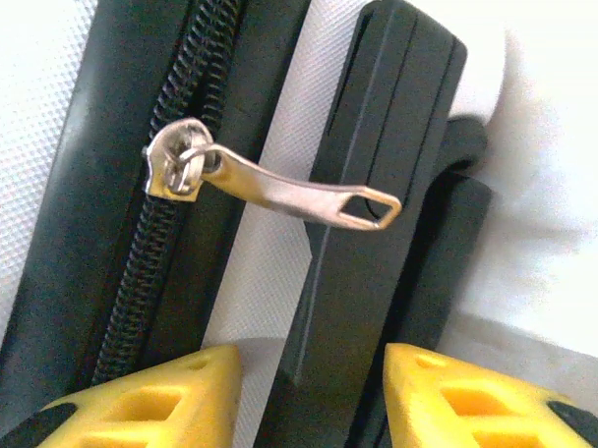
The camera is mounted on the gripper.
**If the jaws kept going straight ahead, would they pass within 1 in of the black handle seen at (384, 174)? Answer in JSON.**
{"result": false}

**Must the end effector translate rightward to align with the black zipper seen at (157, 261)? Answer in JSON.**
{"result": false}

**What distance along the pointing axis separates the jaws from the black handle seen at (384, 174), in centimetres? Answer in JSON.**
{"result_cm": 1.2}

